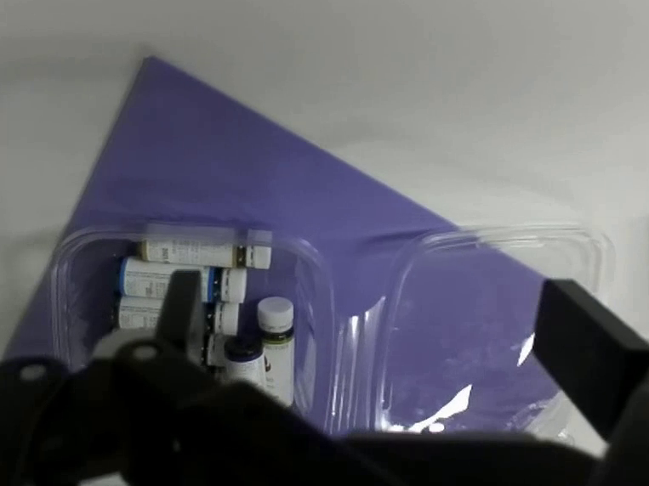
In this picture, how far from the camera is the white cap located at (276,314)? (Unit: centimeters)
about 37.2 cm
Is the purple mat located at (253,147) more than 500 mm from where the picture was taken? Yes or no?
no
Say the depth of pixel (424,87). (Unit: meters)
about 0.344 m
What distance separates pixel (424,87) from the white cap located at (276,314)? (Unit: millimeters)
about 154 mm
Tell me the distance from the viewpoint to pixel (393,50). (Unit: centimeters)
about 33.5 cm
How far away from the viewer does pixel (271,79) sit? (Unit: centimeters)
about 33.8 cm
